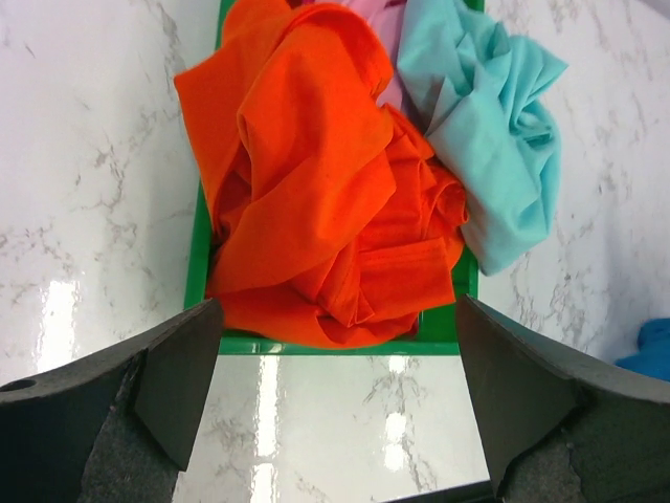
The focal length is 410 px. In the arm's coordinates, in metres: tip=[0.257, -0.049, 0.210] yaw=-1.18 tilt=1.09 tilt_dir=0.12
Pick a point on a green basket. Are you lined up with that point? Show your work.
Green basket: pixel (436, 335)
Spot straight below the gripper: (245, 308)
Error right in the picture ≈ 0.174 m
Error up in the picture ≈ -0.023 m
Picture right, in the arm's axes = (cos(yaw), sin(yaw)) = (cos(-1.18), sin(-1.18)) = (0.381, -0.925)
Picture up, in the arm's axes = (-sin(yaw), cos(yaw)) = (0.925, 0.381)
Move = error right * picture right + error up * picture up = 0.174 * (0.381, -0.925) + (-0.023) * (0.925, 0.381) = (0.045, -0.170) m
Goal = tip + move = (0.257, -0.049) + (0.045, -0.170) = (0.302, -0.219) m
Length of the move = sqrt(0.045^2 + (-0.170)^2) = 0.176 m
Lined up (within 0.02 m)? 0.176 >= 0.02, so no
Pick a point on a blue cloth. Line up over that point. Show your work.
Blue cloth: pixel (475, 79)
Spot straight below the gripper: (245, 308)
Error right in the picture ≈ 0.118 m
Error up in the picture ≈ 0.143 m
Picture right, in the arm's axes = (cos(yaw), sin(yaw)) = (cos(-1.18), sin(-1.18)) = (0.381, -0.925)
Picture up, in the arm's axes = (-sin(yaw), cos(yaw)) = (0.925, 0.381)
Move = error right * picture right + error up * picture up = 0.118 * (0.381, -0.925) + 0.143 * (0.925, 0.381) = (0.177, -0.055) m
Goal = tip + move = (0.257, -0.049) + (0.177, -0.055) = (0.434, -0.104) m
Length of the move = sqrt(0.177^2 + (-0.055)^2) = 0.185 m
Lined up before the move (within 0.02 m)? 0.185 >= 0.02, so no
